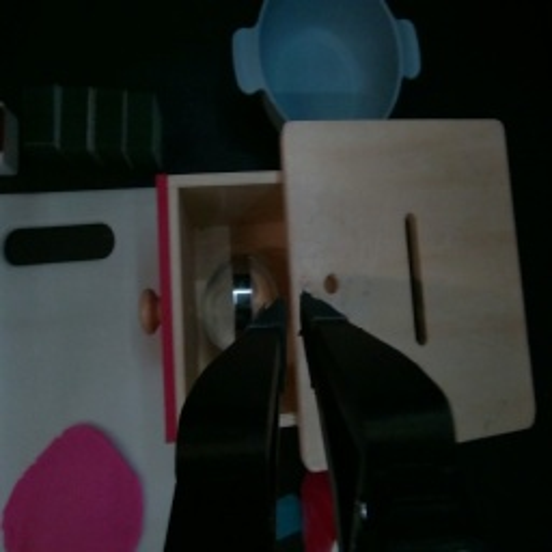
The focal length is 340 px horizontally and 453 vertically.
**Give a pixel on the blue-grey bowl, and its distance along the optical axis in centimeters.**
(326, 52), 32 cm

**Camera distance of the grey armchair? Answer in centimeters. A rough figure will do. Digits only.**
Can't see any grey armchair

